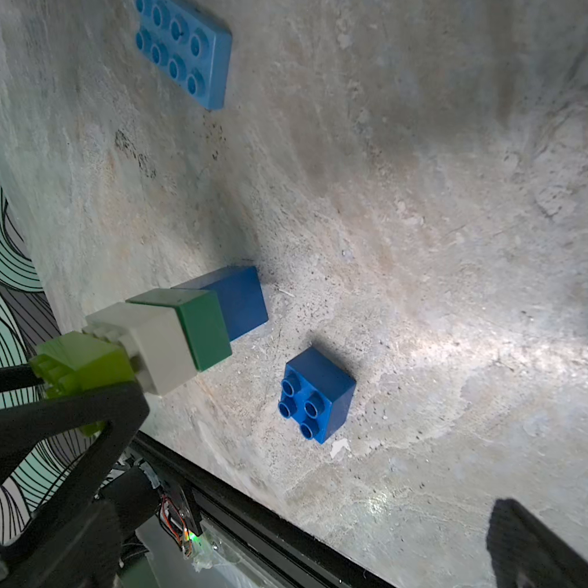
To grasp the blue brick at [185, 42], the jaws have to slide left.
For pointing at the blue brick at [185, 42], the required shift in the wrist image is up.
By my estimate, the blue brick at [185, 42] is 18.6 centimeters from the camera.
